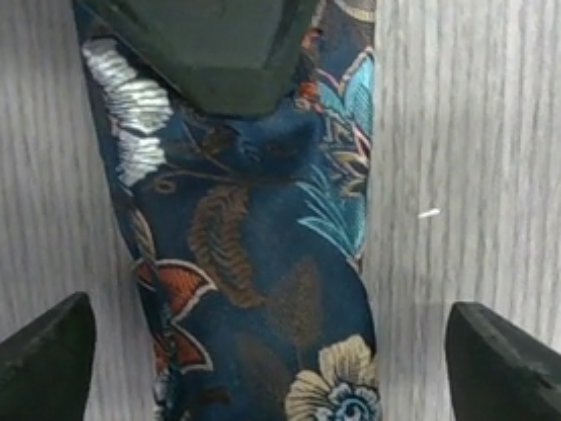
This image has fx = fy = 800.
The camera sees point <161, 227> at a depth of twelve centimetres.
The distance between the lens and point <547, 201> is fifteen centimetres.
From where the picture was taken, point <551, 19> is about fourteen centimetres away.
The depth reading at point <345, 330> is twelve centimetres.
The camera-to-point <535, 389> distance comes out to ten centimetres.
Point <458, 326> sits fourteen centimetres from the camera.
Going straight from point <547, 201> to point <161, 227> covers eight centimetres.
